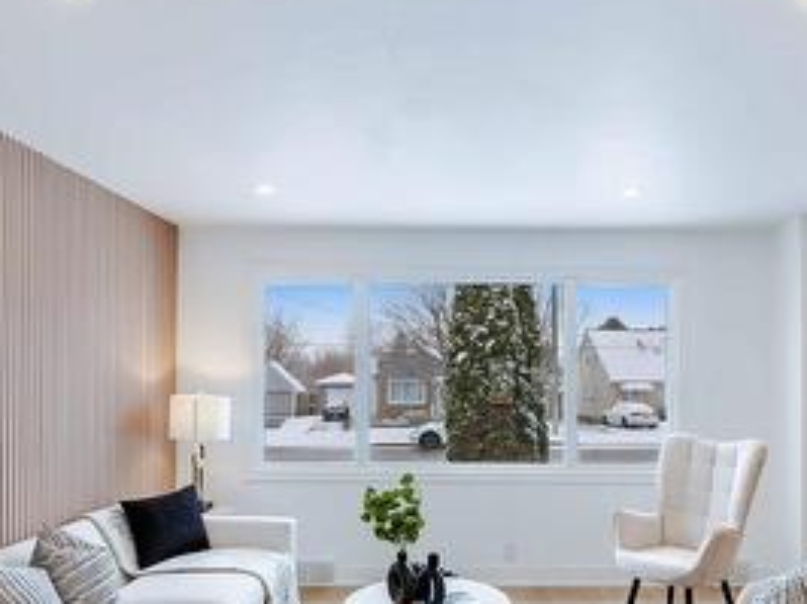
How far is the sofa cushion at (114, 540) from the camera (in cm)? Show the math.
Edges: (97, 508), (138, 575)
Real span ≈ 39.2 cm
Span in pixels = sqrt((138 - 97)^2 + (575 - 508)^2) = 79 px
Focal length ≈ 690 px
Depth = focal length * real span / span in pixels = 690 * 39.2 / 79 = 342.4 cm
